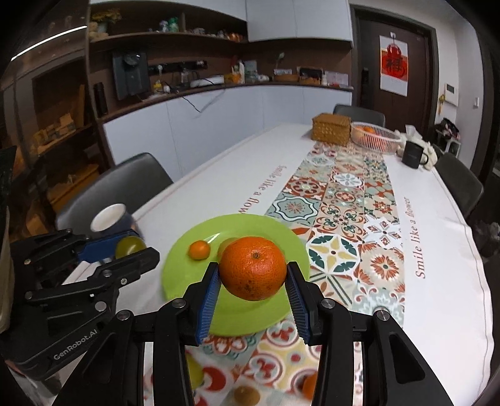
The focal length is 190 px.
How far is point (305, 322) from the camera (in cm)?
7.1
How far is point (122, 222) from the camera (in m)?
0.271
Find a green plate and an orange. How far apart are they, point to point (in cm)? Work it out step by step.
Green plate: at (237, 316), depth: about 21.6 cm
Orange: at (252, 265), depth: about 10.6 cm
Gap in the image plane: about 9.9 cm
Depth gap = 21.6 - 10.6 = 11.0 cm
Total distance = sqrt(gap in the image plane^2 + depth gap^2) = sqrt(9.9^2 + 11.0^2) = 14.8 cm
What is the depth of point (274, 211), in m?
0.391
